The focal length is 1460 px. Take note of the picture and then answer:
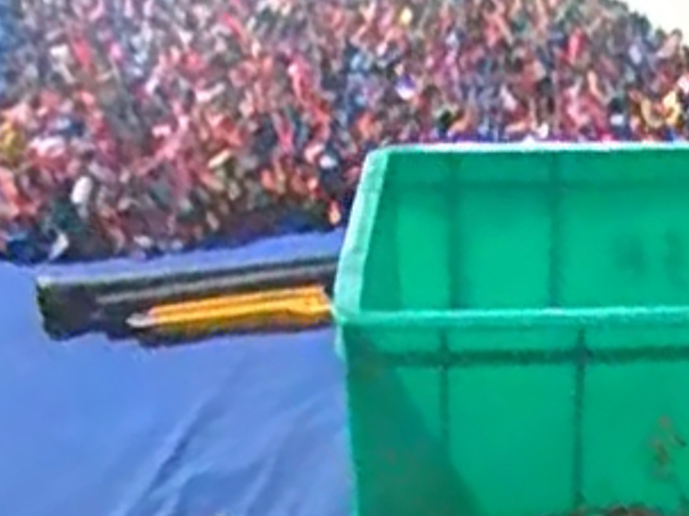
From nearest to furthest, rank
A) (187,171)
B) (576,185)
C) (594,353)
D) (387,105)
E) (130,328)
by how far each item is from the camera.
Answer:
(594,353) < (576,185) < (130,328) < (187,171) < (387,105)

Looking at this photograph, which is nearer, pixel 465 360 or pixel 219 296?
pixel 465 360

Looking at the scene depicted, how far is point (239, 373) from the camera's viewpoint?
3.424 feet

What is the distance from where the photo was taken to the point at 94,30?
1971mm

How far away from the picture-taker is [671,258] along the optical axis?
1036 mm

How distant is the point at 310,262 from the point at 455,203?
0.721ft

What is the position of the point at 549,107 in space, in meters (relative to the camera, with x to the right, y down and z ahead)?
(0.224, -0.165, 1.593)

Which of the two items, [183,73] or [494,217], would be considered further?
[183,73]

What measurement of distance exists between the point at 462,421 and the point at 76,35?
4.335 ft

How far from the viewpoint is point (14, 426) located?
98.4cm

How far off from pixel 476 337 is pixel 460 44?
1.229m

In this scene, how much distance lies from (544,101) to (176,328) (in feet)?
2.118

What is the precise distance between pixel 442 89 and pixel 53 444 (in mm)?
853

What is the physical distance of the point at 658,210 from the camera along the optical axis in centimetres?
102.2

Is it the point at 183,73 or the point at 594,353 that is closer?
the point at 594,353

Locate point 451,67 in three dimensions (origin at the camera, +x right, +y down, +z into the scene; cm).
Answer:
(13.2, -23.7, 181.5)

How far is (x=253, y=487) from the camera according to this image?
2.869 feet

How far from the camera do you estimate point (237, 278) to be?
1149mm

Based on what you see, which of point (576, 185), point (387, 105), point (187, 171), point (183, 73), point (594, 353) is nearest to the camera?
point (594, 353)

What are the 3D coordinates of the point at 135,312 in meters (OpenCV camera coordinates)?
(-0.155, 0.041, 1.136)

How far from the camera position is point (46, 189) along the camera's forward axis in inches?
51.12

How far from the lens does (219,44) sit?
6.183ft

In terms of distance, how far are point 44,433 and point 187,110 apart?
67.0cm
